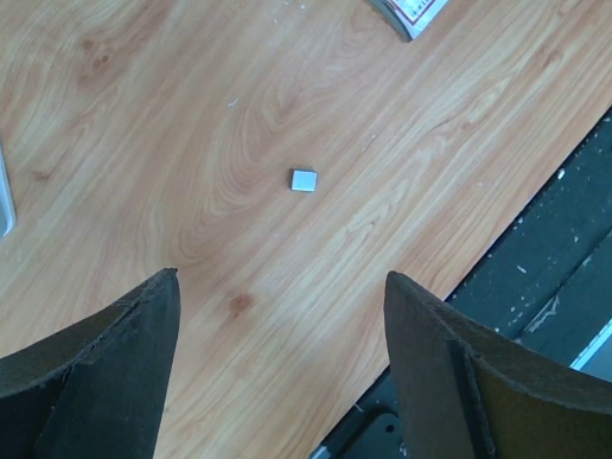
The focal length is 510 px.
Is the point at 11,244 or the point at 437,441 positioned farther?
the point at 11,244

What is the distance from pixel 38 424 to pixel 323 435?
33.8 cm

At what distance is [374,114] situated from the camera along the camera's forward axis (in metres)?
0.320

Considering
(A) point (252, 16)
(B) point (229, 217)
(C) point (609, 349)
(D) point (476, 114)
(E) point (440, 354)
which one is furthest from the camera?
(C) point (609, 349)

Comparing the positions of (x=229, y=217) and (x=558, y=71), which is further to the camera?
(x=558, y=71)

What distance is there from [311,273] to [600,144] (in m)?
0.221

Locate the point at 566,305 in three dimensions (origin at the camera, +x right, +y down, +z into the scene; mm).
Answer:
(191, 56, 383)

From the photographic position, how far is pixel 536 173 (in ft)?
1.169

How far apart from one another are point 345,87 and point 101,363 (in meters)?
0.259

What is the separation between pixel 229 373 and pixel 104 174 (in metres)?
0.152

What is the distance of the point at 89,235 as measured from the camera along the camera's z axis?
299mm

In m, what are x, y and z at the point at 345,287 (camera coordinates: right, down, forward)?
(0.026, 0.039, 0.345)

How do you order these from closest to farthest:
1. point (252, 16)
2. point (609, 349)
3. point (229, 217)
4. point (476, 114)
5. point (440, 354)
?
point (440, 354)
point (252, 16)
point (229, 217)
point (476, 114)
point (609, 349)

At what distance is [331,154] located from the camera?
1.050 ft

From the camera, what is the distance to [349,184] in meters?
0.328

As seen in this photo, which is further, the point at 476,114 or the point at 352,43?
the point at 476,114

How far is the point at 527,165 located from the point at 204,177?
8.54 inches

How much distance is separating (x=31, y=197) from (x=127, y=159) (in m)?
0.058

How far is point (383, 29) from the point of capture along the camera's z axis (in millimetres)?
308

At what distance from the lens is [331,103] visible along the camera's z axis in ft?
1.024

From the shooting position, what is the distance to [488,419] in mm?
78

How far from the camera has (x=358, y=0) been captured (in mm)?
300

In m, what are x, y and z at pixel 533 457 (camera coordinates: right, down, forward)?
(0.028, 0.028, 0.064)
